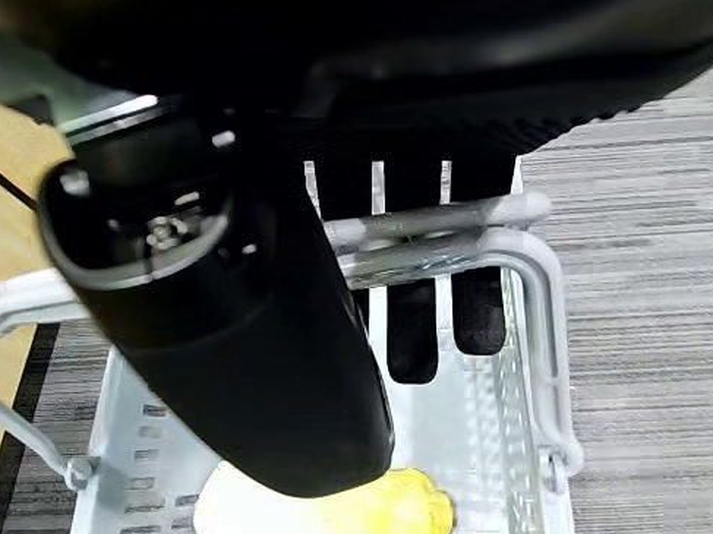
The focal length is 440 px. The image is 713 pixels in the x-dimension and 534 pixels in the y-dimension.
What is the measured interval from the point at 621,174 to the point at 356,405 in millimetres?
834

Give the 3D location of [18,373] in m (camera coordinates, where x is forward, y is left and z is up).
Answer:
(0.635, 0.469, -0.150)

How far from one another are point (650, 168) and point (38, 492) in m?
1.07

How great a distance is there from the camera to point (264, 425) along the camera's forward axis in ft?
0.26

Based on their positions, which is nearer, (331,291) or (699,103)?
(331,291)

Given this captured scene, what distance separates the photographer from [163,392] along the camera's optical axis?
7.0 cm

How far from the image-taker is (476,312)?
12.5 cm

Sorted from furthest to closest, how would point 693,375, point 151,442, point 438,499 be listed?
point 693,375
point 438,499
point 151,442

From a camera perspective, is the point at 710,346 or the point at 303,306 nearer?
the point at 303,306

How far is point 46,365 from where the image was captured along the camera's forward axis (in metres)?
0.70

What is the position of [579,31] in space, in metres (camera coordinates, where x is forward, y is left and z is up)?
(0.046, -0.023, 0.024)

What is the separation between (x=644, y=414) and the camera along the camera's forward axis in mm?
561

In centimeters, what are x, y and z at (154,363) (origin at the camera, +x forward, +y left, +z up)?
(6.5, 2.9, -1.4)

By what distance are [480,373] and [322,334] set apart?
0.46m

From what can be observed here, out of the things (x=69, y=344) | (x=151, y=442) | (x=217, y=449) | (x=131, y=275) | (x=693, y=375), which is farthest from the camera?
(x=69, y=344)

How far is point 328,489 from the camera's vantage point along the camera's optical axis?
0.10 meters

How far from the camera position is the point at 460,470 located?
1.470 feet

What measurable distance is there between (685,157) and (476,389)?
615 millimetres

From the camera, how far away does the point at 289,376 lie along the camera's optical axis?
0.07 meters

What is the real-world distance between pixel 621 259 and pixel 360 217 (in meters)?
0.70

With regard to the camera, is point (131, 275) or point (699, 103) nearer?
point (131, 275)

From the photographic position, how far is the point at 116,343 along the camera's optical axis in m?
0.07

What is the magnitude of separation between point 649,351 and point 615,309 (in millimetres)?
74
